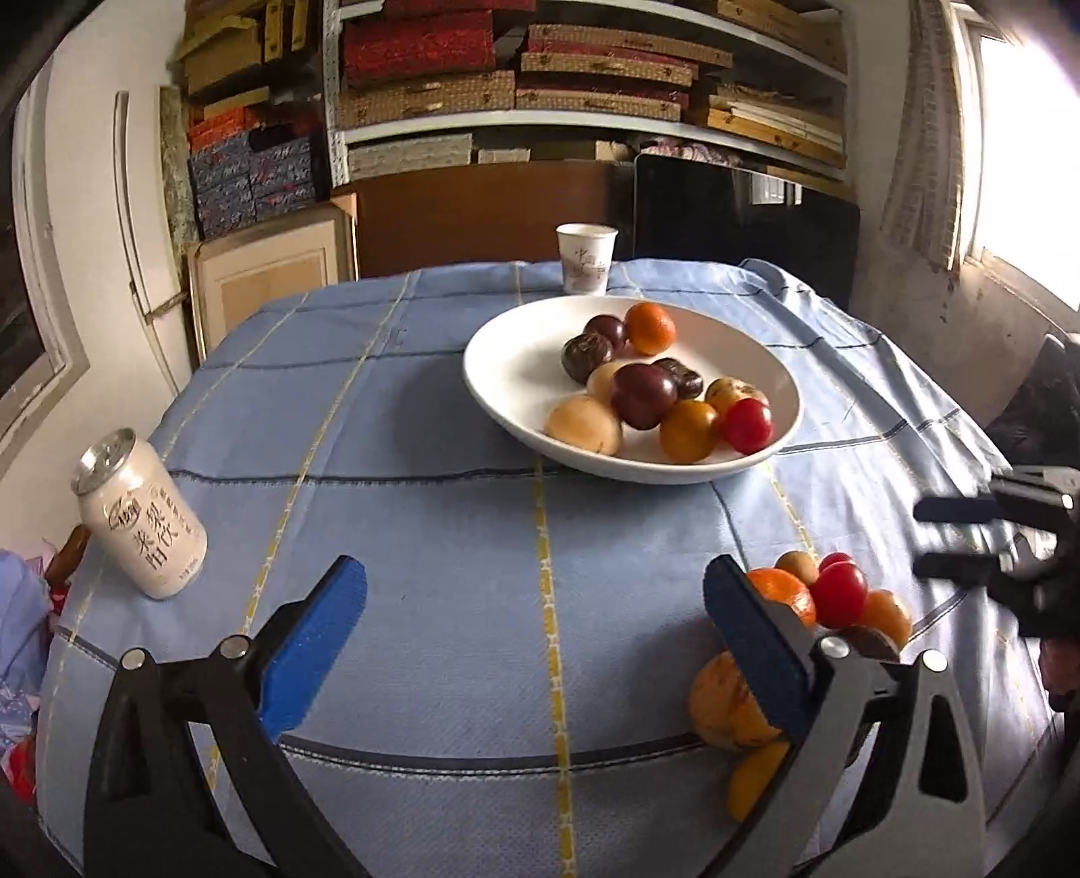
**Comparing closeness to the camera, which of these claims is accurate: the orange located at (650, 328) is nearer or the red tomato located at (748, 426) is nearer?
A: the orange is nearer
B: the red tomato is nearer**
B: the red tomato is nearer

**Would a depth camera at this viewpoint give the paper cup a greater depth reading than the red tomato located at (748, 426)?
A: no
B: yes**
B: yes

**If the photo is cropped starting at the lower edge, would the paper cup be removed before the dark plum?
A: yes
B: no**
B: no

